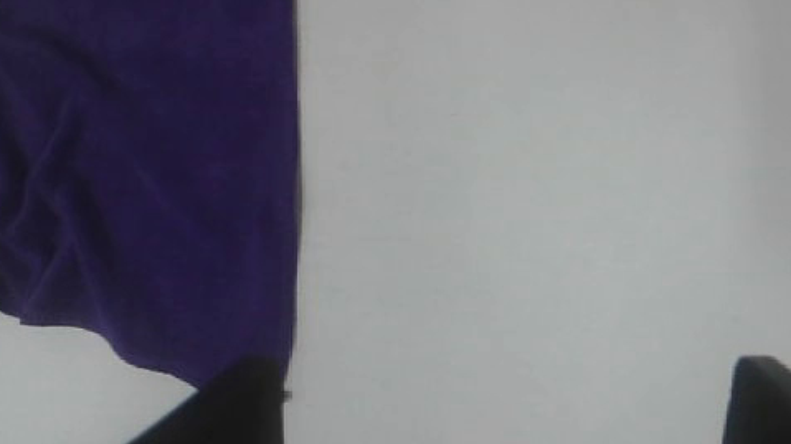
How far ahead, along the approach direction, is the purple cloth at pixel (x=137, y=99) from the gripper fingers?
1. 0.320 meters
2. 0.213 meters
2
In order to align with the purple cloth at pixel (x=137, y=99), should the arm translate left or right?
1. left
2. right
1
